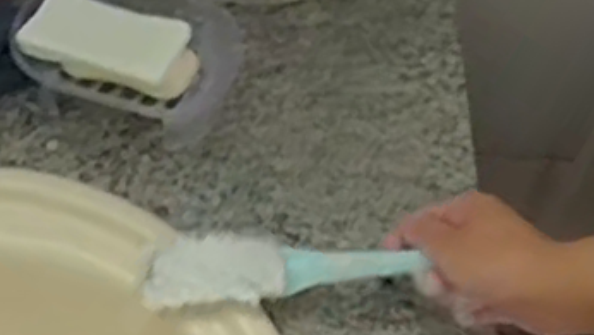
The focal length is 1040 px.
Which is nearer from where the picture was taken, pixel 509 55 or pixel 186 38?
pixel 186 38

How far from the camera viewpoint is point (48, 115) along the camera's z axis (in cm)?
71.7

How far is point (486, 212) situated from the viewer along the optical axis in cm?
60.4

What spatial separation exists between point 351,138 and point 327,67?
6.3cm

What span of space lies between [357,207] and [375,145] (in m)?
0.053

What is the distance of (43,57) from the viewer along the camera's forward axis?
2.236 feet

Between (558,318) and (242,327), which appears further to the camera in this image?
(242,327)

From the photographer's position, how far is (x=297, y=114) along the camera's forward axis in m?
0.731

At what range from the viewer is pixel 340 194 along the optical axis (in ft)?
2.292

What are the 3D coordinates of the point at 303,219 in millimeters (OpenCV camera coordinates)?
(4, 34, 686)

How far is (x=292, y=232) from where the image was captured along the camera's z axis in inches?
26.79

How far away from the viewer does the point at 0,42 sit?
0.687 meters

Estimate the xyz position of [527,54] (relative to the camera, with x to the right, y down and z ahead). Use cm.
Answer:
(21.6, -10.6, 98.4)

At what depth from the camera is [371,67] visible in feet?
2.499

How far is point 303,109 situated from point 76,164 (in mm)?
163

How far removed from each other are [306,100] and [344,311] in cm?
16.3

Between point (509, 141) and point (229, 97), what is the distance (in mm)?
434

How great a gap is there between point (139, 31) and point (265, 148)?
11.6 cm

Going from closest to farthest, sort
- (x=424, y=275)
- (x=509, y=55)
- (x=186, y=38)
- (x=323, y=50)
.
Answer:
1. (x=424, y=275)
2. (x=186, y=38)
3. (x=323, y=50)
4. (x=509, y=55)

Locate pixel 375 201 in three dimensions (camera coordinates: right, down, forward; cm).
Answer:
(5.2, 2.3, 69.9)

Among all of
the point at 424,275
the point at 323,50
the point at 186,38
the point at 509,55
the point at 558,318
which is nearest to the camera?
the point at 558,318

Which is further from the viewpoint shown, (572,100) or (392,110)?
(572,100)

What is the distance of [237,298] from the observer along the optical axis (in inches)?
24.36
